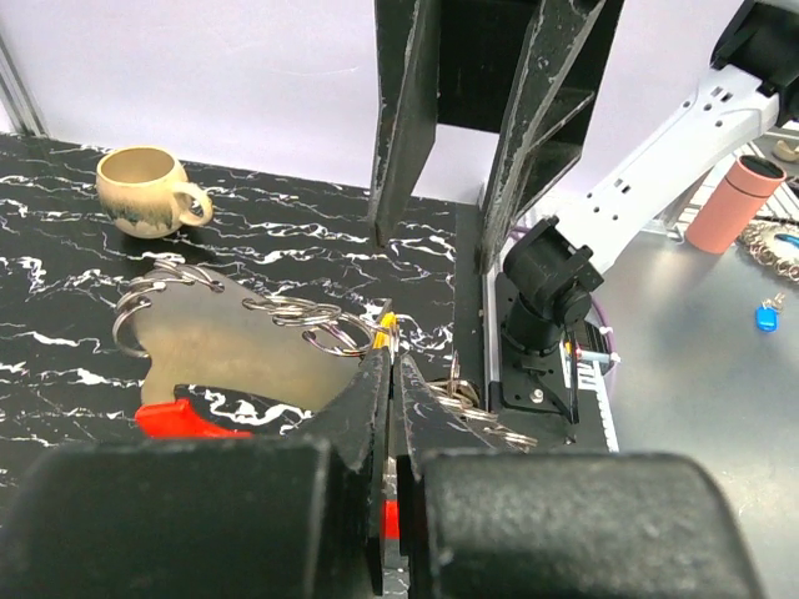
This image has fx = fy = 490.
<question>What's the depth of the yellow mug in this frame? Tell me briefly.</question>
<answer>Close to 54.4 centimeters.</answer>
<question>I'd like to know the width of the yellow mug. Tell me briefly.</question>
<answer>9.8 centimeters, roughly.</answer>
